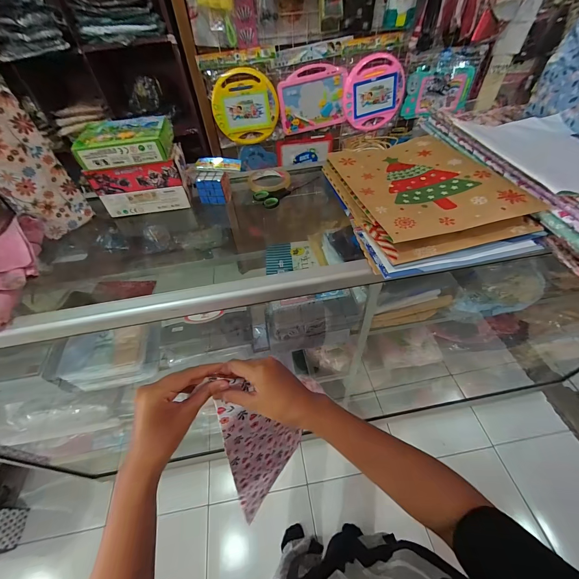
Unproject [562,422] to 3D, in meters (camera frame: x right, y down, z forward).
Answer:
(1.200, 0.582, 1.210)

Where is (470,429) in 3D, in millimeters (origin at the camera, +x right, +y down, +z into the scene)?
(775, 602, 1182)

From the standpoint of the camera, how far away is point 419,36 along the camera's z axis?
107.1 centimetres

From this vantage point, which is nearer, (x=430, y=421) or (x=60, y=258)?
(x=430, y=421)

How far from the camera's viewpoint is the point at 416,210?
45.6 centimetres

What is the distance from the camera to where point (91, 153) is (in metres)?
0.475

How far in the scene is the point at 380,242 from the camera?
1.448ft

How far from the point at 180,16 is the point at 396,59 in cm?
84.6

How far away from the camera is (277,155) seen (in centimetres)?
135.7

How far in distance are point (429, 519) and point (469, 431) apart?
114.4 cm

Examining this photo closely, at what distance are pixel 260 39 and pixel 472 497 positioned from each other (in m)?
1.414

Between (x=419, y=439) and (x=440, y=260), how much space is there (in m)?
1.112

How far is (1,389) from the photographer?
2.473 ft

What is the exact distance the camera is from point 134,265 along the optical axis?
6.119 ft

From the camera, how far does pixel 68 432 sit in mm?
658

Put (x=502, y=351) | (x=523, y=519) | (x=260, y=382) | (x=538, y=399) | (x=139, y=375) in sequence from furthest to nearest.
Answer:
(x=538, y=399)
(x=523, y=519)
(x=502, y=351)
(x=139, y=375)
(x=260, y=382)

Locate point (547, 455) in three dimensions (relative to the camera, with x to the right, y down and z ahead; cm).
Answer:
(112.5, 72.2, 120.1)

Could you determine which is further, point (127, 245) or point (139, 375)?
point (127, 245)

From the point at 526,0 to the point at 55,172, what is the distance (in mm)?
1736

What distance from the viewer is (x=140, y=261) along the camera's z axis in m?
1.866

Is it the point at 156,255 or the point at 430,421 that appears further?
the point at 156,255

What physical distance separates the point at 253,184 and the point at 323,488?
1.159 meters

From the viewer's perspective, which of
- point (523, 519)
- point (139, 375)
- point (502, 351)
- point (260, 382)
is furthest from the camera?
point (523, 519)
